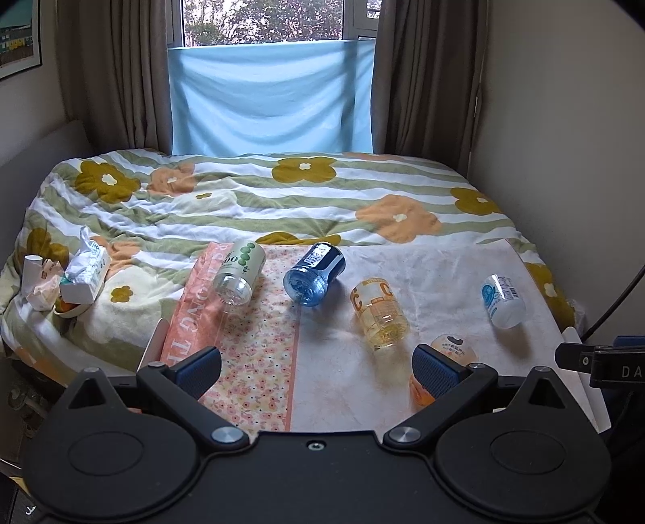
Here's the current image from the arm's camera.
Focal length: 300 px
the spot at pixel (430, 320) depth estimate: 42.4 centimeters.
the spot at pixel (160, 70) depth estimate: 108.0 centimeters.
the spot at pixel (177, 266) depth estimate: 78.8 centimeters.
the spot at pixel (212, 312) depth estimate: 43.0 centimeters.
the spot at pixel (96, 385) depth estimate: 7.2 centimeters.
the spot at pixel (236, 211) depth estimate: 97.7 centimeters.
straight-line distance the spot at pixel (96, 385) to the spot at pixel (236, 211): 96.5 centimeters.
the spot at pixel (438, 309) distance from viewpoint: 44.0 centimeters.
